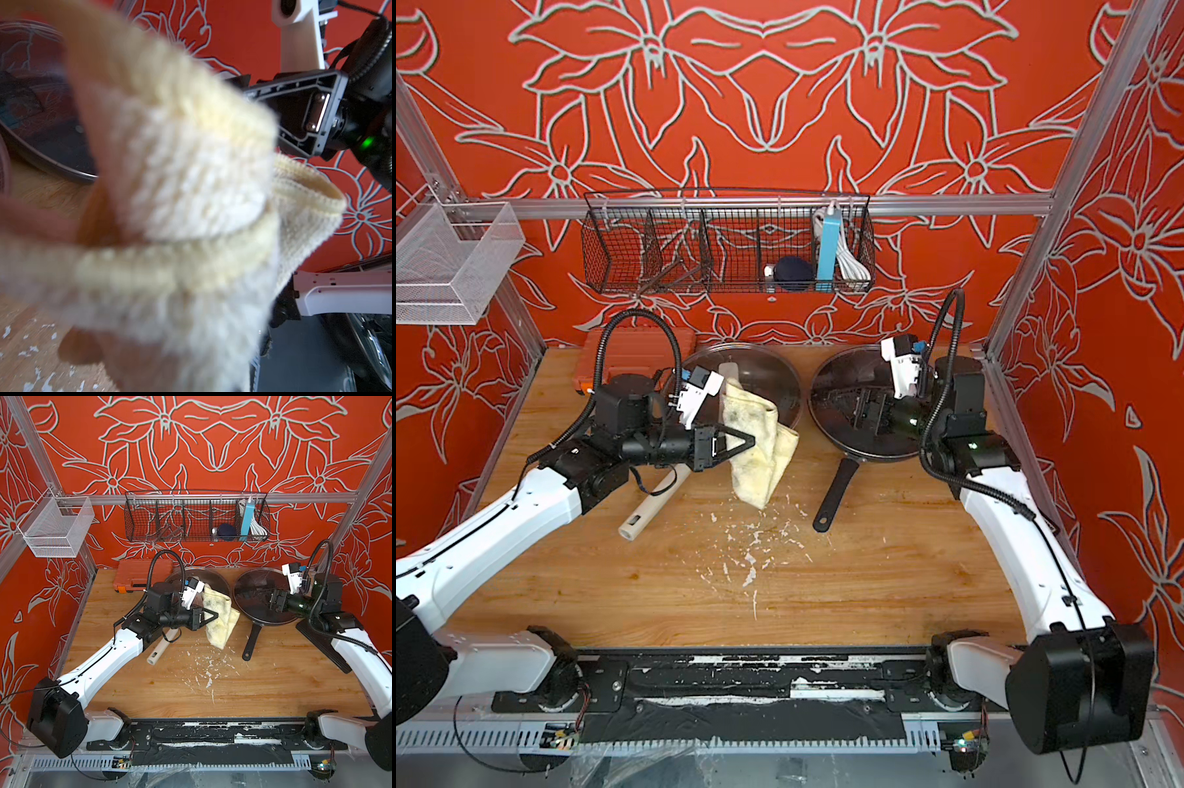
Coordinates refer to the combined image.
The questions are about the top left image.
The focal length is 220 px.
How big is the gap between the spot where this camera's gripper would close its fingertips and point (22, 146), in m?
0.298

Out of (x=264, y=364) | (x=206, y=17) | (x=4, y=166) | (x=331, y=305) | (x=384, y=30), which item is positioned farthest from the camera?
(x=206, y=17)

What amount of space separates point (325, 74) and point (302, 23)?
81 mm

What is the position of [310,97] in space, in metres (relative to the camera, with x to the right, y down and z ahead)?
(0.098, -0.080, 0.191)

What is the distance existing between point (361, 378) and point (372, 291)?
0.570 metres

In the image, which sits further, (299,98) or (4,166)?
(4,166)

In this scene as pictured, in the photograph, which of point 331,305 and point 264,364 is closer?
point 331,305

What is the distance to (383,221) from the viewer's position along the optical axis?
62.5 centimetres

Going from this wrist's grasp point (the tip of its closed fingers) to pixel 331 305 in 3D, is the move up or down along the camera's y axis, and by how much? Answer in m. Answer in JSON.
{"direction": "down", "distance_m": 0.141}

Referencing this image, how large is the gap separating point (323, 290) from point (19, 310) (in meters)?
0.480

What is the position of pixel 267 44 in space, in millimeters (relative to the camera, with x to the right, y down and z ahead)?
(180, -359, 551)

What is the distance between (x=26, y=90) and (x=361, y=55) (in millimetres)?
471

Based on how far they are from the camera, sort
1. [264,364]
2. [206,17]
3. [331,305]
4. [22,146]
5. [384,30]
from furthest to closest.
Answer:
[206,17] → [264,364] → [331,305] → [22,146] → [384,30]

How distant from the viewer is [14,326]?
24.7 cm

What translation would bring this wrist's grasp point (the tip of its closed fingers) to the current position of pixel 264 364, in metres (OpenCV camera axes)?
(0.155, 0.303, 0.407)

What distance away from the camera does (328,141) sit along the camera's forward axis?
213 millimetres

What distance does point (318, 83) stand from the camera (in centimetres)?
18.3

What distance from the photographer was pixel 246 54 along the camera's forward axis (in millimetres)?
577

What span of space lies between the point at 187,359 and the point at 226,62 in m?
0.671

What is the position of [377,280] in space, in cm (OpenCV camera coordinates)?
(31.2, 13.7, 39.8)

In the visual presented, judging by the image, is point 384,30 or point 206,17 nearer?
point 384,30

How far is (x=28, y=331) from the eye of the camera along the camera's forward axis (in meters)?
0.254

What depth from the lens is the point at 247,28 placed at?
21.70 inches

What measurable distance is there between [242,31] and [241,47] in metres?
0.032

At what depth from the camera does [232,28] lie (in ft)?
1.848

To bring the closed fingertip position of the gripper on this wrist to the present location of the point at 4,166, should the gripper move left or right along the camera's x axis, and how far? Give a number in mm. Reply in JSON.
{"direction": "left", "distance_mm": 208}

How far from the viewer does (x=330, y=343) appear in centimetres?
76.3
